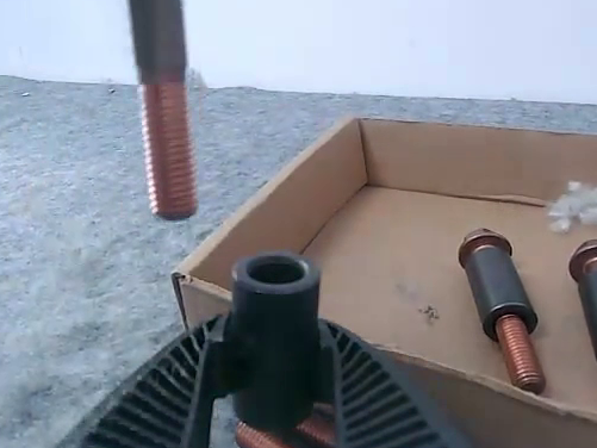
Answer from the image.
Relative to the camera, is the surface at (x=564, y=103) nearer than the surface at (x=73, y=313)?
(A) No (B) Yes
(A)
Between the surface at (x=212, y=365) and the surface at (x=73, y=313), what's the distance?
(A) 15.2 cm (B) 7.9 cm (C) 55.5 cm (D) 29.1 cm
(A)
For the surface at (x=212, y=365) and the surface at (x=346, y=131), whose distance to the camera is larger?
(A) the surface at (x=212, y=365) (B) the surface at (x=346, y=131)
(B)
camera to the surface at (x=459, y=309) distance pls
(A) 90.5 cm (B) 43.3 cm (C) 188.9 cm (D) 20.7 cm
(D)
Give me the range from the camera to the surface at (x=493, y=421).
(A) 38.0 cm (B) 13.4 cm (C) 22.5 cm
(B)
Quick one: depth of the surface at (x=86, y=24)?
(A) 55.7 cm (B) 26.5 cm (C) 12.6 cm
(A)
